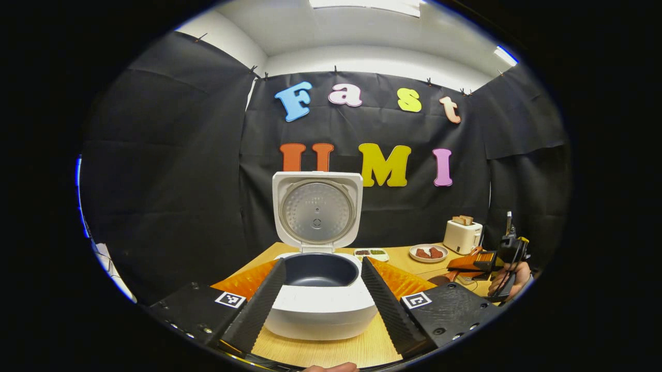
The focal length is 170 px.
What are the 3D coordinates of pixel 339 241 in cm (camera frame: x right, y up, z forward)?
(2.4, -16.1, 43.3)

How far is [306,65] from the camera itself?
920 millimetres

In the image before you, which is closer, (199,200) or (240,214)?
(199,200)

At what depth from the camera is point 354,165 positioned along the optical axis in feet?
3.070

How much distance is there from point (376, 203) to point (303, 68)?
1235 millimetres

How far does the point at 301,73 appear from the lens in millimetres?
905

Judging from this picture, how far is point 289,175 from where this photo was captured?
386 millimetres

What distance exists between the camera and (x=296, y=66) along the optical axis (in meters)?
0.920

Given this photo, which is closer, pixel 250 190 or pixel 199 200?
pixel 199 200

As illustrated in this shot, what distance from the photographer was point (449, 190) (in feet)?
2.956

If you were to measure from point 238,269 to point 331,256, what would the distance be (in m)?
0.798

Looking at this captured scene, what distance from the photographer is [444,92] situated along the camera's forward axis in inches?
33.07

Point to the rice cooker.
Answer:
(321,290)

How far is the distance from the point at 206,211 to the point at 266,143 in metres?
0.563

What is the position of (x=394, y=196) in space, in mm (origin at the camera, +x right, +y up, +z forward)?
(388, -45, 947)

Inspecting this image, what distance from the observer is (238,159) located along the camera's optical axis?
2.860 feet

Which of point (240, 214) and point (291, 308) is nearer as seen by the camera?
point (291, 308)

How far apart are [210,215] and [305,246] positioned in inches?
23.60
